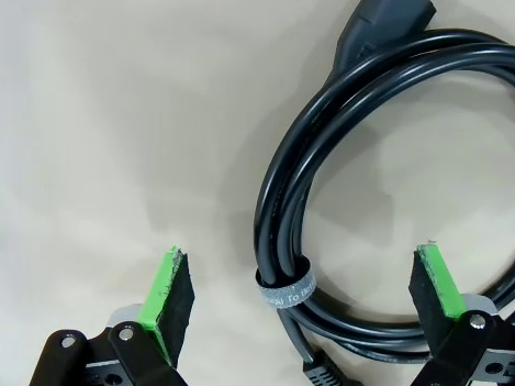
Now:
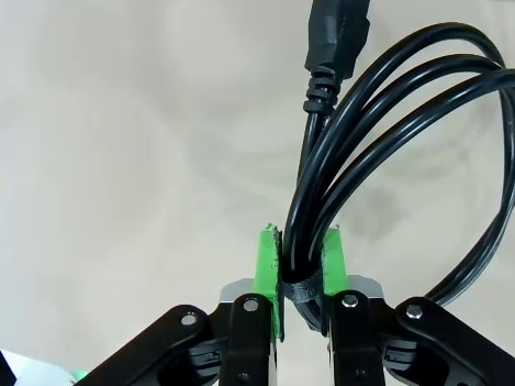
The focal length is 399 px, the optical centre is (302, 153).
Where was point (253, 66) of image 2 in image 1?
[198, 60]
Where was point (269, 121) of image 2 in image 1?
[219, 162]
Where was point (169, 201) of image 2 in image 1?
[59, 263]
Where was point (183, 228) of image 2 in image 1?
[81, 302]
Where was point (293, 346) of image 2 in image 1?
out of view
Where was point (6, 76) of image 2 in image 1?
out of view
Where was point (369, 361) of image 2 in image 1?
on the gripper
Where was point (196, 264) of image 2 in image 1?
hidden
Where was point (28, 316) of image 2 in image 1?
out of view
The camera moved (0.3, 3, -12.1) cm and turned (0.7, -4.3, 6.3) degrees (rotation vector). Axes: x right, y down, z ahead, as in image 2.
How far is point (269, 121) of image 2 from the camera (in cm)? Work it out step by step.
In image 1: (219, 162)
Lens distortion: small
With the camera's turn undone = (219, 162) rotated by (-0.7, 4.3, -6.3) degrees = (251, 174)
Disparity in y = 174 - 121 = 53 px
Pixels from centre = 174 - 153 = 21 px
Depth = (focal length · move down - pixels from centre · move ahead) / disparity = (399 · 3 - 21 · (-12.1)) / 53 = (1197 - (-254.1)) / 53 = 1451.1 / 53 = 27.4 cm
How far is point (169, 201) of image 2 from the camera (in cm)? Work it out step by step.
In image 1: (59, 263)
Lens distortion: too large to triangulate
Depth ≈ 29.0 cm
